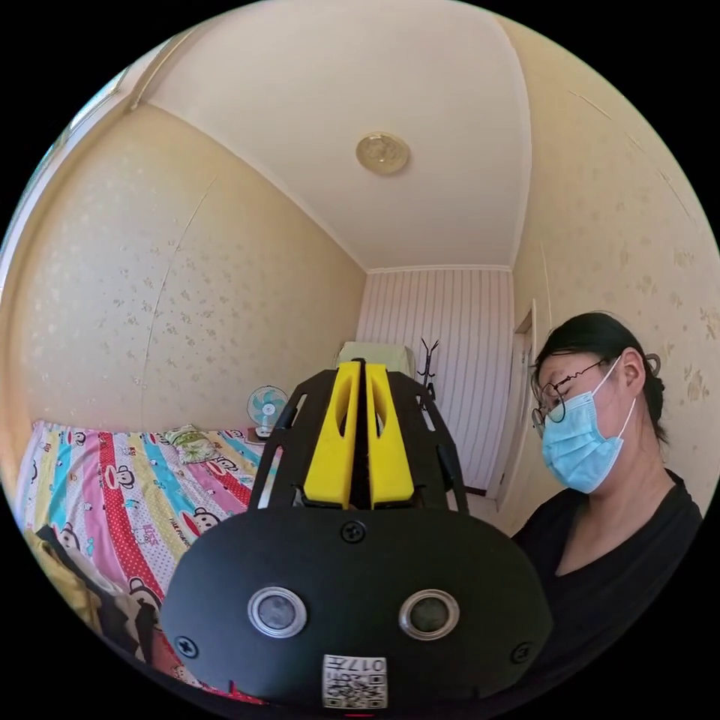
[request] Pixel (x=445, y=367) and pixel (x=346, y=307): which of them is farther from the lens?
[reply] pixel (x=346, y=307)
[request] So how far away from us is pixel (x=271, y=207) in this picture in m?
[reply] 1.85
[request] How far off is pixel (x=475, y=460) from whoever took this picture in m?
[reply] 2.63
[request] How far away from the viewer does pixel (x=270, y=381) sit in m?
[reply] 2.30
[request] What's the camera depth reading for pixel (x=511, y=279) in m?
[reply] 2.58
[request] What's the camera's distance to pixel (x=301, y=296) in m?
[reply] 2.56
